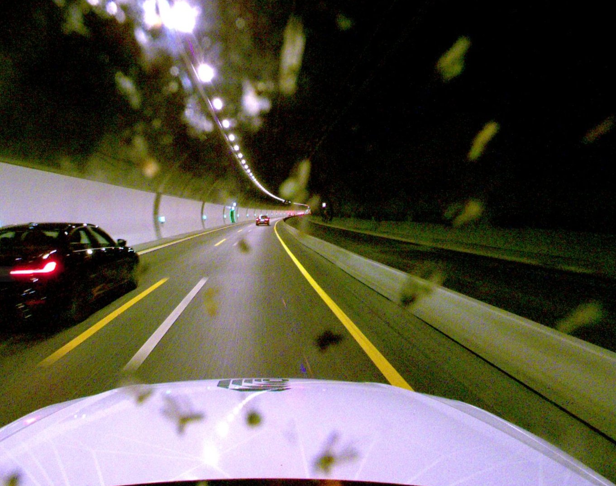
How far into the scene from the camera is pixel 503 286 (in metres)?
9.65

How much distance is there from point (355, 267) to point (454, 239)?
13.5 meters

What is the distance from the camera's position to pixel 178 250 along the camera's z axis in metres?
18.9

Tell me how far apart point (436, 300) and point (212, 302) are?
3.63 meters

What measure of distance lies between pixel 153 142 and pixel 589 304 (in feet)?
61.5

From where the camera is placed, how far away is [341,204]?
186 ft

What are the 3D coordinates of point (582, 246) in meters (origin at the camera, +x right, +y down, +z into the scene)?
(7.99, 0.04, 14.37)

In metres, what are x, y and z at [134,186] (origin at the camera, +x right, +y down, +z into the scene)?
(-9.33, -2.98, 22.27)

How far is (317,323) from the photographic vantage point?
20.7 feet

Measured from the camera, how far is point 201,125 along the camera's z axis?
24542mm

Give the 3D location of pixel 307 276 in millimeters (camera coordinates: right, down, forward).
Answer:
(-78, 800, 10816)

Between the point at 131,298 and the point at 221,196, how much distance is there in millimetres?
52266

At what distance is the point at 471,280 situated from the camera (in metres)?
10.6

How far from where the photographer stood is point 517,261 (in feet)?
48.2

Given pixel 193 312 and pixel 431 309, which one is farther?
pixel 193 312

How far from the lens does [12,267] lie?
4.42 m

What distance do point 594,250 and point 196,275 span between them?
1134 cm

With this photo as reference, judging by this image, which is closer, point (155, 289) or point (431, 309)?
point (431, 309)

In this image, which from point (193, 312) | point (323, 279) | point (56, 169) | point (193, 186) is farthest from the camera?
point (193, 186)

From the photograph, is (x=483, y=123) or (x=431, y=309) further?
(x=483, y=123)

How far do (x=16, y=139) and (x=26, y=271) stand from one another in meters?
8.18

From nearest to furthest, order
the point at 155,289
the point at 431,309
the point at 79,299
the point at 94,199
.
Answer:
the point at 431,309 < the point at 79,299 < the point at 155,289 < the point at 94,199

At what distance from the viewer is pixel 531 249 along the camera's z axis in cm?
1673
